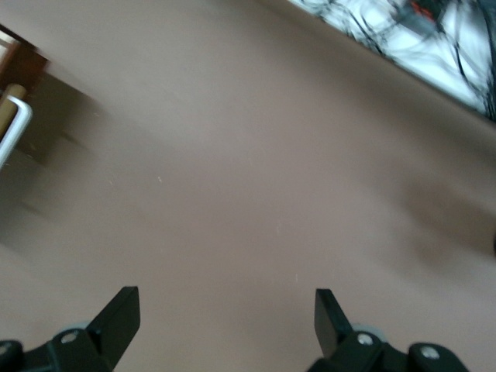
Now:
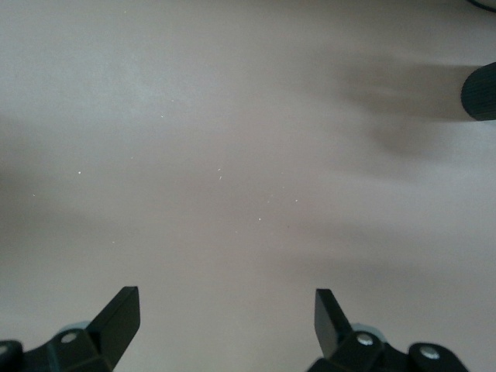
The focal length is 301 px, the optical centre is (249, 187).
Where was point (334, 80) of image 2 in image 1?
[399, 187]
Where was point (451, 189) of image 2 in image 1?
[461, 314]
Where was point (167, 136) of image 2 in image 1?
[247, 175]
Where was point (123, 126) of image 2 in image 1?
[214, 153]
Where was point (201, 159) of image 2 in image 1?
[267, 206]
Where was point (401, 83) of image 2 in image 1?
[450, 211]
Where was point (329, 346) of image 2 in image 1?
on the gripper
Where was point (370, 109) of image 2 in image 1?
[419, 222]
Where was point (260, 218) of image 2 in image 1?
[294, 276]
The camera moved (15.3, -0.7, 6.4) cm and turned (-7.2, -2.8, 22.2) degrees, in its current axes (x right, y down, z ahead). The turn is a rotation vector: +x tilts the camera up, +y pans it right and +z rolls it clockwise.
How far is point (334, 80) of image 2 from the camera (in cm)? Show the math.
Same point in image 1: (399, 187)
Lens distortion: small
With the camera's turn undone = (399, 187) rotated by (7.2, 2.8, -22.2) degrees = (402, 87)
Shift in x = 402 − 334 = 68 px
Pixels from centre = 402 − 249 = 153 px
Depth = (focal length × move right − pixels from centre × move ahead) / shift = (301 × 15.3 − 153 × 6.4) / 68 = (4605.3 − 979.2) / 68 = 3626.1 / 68 = 53.3 cm
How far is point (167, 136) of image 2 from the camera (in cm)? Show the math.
Same point in image 1: (247, 175)
Lens distortion: small
With the camera's turn undone = (247, 175) rotated by (7.2, 2.8, -22.2) degrees = (250, 136)
Shift in x = 250 − 167 = 83 px
Pixels from centre = 250 − 249 = 1 px
Depth = (focal length × move right − pixels from centre × move ahead) / shift = (301 × 15.3 − 1 × 6.4) / 83 = (4605.3 − 6.4) / 83 = 4598.9 / 83 = 55.4 cm
